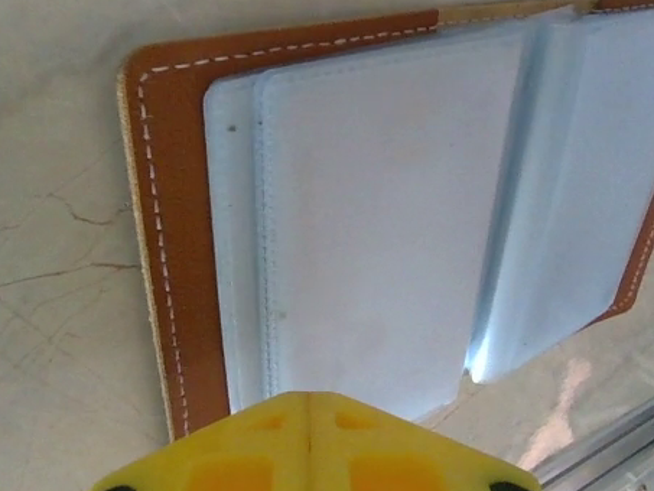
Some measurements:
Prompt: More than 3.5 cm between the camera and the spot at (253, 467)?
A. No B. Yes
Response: B.

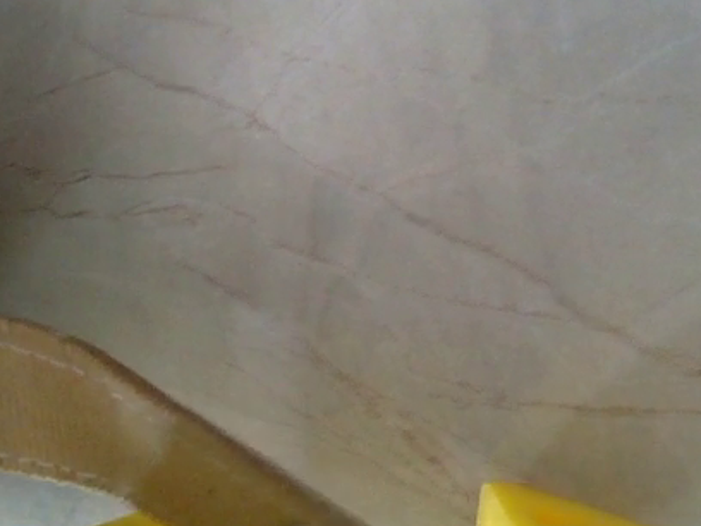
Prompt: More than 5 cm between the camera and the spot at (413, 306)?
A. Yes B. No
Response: A.

